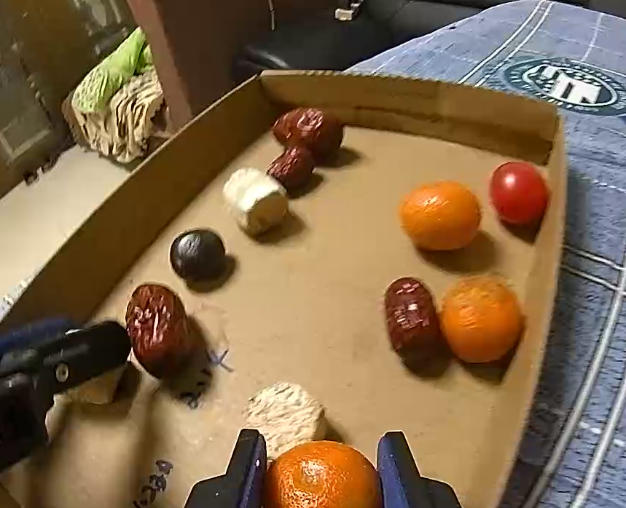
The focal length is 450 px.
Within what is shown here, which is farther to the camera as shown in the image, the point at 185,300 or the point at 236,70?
the point at 236,70

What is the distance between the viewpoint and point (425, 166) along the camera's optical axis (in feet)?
0.809

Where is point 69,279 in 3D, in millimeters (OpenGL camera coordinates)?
(-122, -9, -201)

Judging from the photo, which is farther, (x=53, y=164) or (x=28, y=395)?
(x=53, y=164)

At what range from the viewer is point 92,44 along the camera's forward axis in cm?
274.6

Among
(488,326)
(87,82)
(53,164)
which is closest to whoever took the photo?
(488,326)

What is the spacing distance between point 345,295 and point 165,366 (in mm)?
78

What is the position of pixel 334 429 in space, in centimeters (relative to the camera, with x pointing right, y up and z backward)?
(0.7, -5.9, -14.4)

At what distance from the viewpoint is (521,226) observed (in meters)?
0.201

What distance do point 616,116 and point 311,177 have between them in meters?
0.241

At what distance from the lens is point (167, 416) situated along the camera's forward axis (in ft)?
0.516

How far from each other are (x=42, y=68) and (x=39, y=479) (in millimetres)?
3302

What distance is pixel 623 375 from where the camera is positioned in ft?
0.451

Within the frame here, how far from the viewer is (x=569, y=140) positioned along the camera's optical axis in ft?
0.843

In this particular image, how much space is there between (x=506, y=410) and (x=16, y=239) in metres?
2.532

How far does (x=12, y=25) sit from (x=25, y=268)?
1.834 m

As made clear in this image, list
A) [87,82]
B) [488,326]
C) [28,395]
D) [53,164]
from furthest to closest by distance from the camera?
1. [53,164]
2. [87,82]
3. [488,326]
4. [28,395]

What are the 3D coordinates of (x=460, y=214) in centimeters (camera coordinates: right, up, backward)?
(6.0, 1.8, -17.7)

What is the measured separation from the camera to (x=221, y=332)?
183mm

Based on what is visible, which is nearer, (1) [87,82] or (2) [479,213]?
(2) [479,213]

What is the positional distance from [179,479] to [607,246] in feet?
0.708

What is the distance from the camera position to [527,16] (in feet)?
1.532

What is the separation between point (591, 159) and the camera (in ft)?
0.785
